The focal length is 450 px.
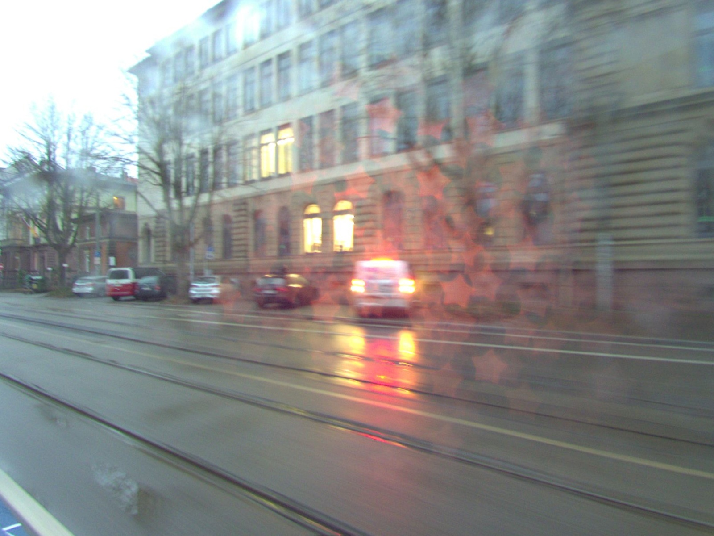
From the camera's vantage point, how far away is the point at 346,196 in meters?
23.9

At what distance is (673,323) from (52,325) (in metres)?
20.6

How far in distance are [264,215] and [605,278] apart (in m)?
18.9

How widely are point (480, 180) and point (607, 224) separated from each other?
5.36 metres

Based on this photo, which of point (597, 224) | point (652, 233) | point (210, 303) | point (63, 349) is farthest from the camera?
point (210, 303)

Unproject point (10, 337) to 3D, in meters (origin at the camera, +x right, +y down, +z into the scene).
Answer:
(-9.20, 1.79, 11.26)

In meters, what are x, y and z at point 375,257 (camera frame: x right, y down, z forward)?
(0.89, -0.55, 22.88)

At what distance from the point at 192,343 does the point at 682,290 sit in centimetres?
1532

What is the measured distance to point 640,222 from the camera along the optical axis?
16.1 m

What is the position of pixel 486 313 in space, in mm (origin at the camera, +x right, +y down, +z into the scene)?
(3752, 1276, 13246)

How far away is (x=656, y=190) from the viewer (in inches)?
619

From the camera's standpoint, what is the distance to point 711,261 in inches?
584

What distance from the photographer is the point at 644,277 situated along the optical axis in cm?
1588

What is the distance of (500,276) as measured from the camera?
19.0 metres

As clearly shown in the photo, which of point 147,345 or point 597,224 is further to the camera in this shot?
point 597,224

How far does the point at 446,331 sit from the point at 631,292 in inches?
295

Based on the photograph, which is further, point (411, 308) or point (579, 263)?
point (579, 263)

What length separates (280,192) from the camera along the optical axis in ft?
88.3

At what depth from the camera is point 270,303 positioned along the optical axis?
60.3 ft

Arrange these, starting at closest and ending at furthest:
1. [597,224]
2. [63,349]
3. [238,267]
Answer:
1. [63,349]
2. [597,224]
3. [238,267]

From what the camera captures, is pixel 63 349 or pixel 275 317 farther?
pixel 275 317

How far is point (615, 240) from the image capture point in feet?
53.4

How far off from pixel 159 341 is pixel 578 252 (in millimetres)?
14849
